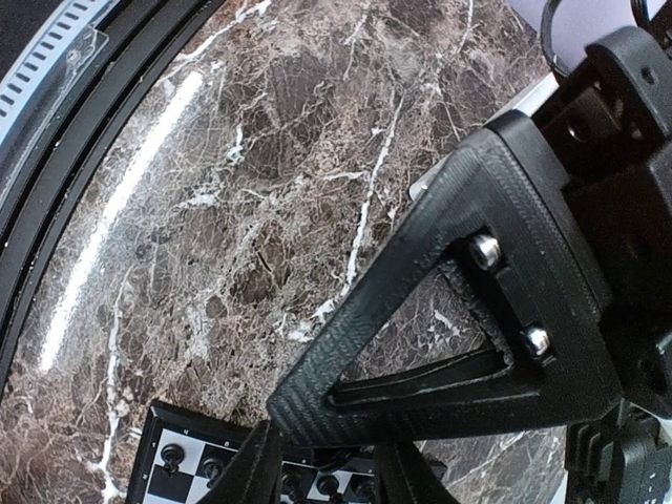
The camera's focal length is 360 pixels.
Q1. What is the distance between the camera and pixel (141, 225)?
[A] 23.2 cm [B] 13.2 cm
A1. A

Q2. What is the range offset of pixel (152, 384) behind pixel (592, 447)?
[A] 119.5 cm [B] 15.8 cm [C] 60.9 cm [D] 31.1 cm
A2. B

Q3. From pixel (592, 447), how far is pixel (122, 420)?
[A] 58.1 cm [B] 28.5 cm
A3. B

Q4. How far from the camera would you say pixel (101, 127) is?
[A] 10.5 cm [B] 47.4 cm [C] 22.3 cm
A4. C

